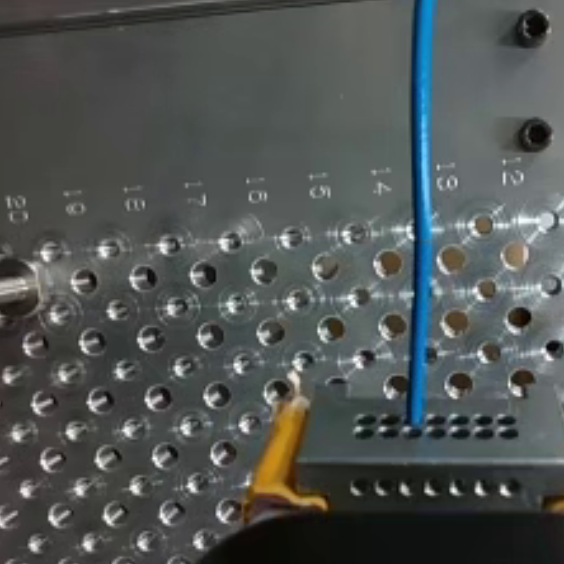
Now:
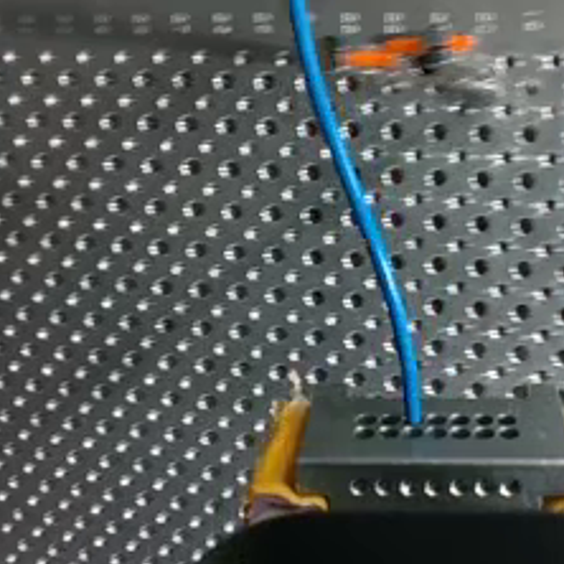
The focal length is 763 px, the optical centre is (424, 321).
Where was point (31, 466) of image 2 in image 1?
out of view
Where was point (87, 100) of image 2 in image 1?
out of view
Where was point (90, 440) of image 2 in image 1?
out of view
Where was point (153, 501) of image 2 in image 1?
out of view
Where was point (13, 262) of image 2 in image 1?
out of view
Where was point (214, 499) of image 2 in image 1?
out of view
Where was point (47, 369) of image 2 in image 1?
out of view
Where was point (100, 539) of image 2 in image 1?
out of view
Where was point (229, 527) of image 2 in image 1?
out of view
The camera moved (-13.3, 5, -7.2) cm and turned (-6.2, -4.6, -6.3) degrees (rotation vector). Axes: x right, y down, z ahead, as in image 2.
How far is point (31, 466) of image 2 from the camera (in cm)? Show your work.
In image 1: out of view, so can't triangulate
Depth ≈ 43.3 cm
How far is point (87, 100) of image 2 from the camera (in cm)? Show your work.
In image 1: out of view, so can't triangulate
Depth ≈ 37.1 cm
